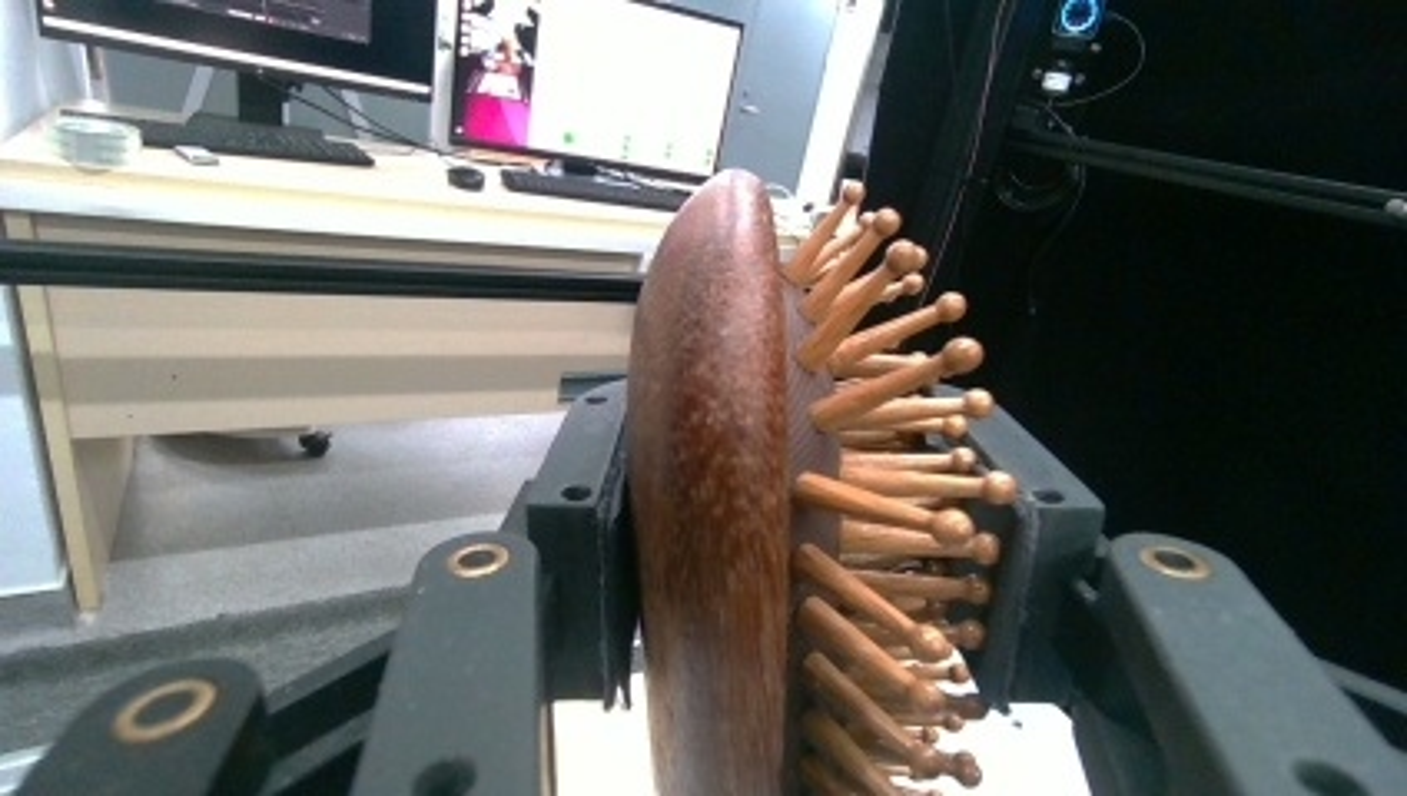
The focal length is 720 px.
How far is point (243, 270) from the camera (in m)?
0.824
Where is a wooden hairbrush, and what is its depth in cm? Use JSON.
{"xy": [748, 582], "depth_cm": 7.0}
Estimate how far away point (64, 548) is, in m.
1.146
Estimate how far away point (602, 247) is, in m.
1.295
